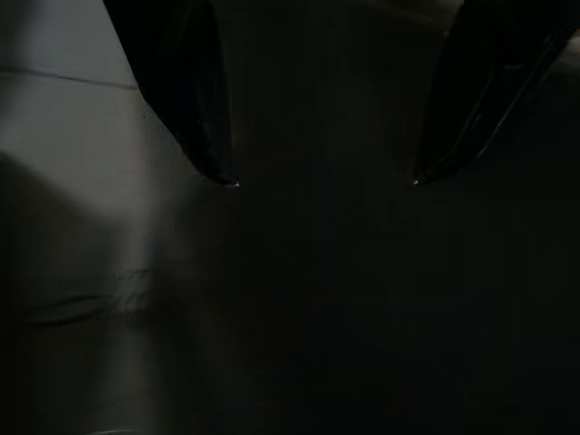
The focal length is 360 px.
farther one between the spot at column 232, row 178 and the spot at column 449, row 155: The spot at column 232, row 178
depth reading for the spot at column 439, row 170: 9.6 cm
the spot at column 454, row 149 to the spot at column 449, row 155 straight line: 0.2 cm
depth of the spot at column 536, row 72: 6.8 cm
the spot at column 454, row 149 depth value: 8.6 cm
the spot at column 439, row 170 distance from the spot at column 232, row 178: 6.4 cm
